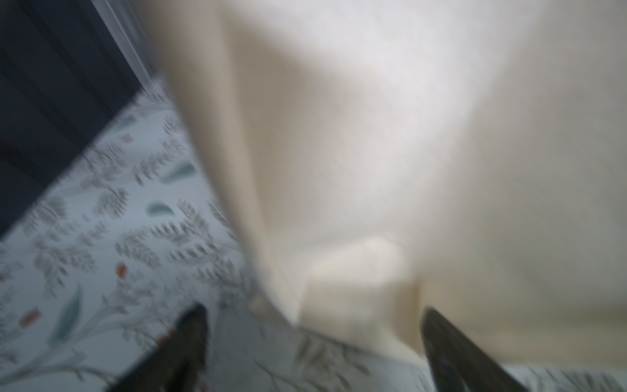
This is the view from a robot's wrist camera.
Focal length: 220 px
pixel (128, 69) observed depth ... 34.1 cm
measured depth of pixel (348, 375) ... 11.7 cm
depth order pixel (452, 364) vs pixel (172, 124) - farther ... pixel (172, 124)
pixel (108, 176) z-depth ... 20.3 cm
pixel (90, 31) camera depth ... 28.4 cm
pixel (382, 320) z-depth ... 12.5 cm
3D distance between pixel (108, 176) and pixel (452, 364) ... 27.9 cm
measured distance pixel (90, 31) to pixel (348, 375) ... 45.4 cm
